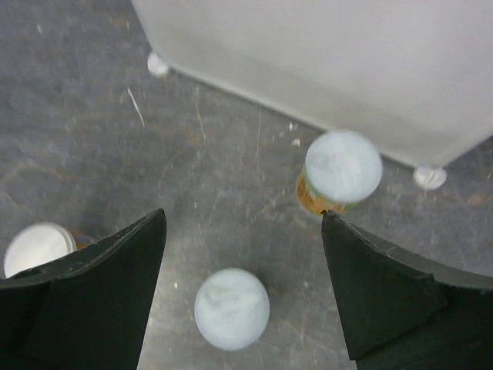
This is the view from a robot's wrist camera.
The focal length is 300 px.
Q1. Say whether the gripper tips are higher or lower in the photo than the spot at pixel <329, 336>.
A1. Higher.

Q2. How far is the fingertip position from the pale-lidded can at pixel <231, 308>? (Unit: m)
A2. Around 0.152 m.

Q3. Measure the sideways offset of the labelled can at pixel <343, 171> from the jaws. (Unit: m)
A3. 0.096 m right.

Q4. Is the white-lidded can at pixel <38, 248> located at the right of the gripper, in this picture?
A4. No.

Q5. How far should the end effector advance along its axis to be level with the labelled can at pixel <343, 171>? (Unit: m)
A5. Around 0.113 m.

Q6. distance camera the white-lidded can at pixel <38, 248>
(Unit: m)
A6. Around 0.287 m.

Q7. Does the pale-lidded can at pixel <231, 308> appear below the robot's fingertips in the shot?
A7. Yes.

